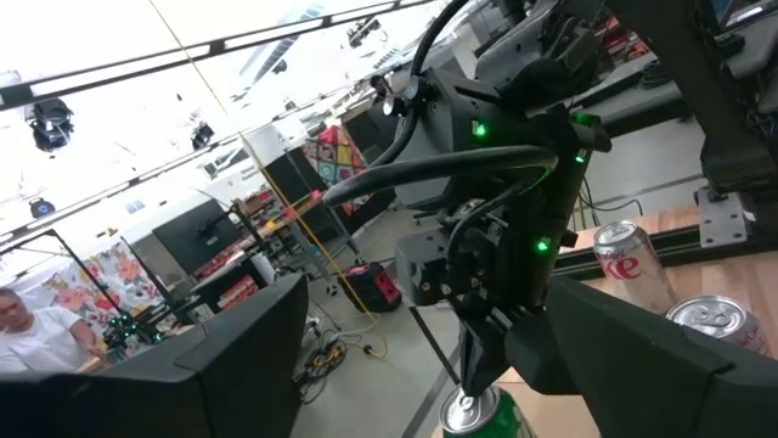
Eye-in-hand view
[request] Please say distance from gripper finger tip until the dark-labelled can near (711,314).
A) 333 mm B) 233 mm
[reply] A
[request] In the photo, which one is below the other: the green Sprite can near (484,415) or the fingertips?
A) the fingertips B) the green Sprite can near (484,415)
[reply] B
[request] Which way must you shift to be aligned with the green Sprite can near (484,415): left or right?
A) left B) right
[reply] B
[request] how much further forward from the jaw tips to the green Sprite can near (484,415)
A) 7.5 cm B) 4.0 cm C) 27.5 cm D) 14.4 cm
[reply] D
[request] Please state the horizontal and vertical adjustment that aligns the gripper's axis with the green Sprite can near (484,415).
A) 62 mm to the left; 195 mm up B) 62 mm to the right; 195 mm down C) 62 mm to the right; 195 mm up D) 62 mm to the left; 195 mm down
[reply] B
